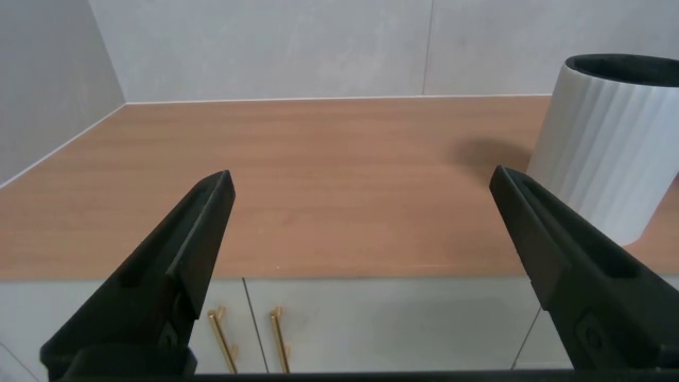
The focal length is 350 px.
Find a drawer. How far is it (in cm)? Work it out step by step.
Location: (378, 324)
Opposite edges: (258, 325), (531, 324)
Size in the image = √((531 − 258)² + (325 − 324)²) = 273 px
Physical size ≈ 36.0 cm
Distance from the camera = focal length × physical size ÷ size in the image = 350 × 36.0 ÷ 273 = 46.2 cm
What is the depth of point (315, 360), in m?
0.504
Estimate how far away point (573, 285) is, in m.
0.083
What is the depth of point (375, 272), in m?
0.372
